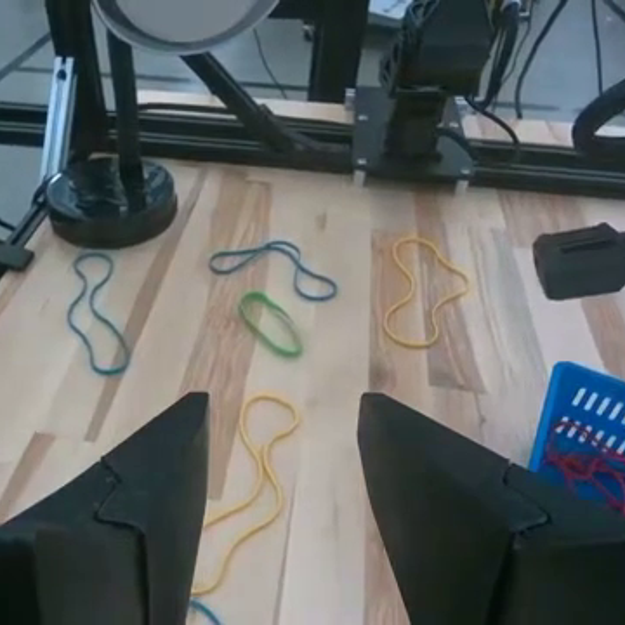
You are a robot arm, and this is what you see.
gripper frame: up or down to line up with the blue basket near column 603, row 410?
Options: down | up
down
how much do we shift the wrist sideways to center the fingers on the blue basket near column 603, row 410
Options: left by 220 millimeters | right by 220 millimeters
right by 220 millimeters
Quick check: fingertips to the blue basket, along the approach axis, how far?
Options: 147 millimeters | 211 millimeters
211 millimeters
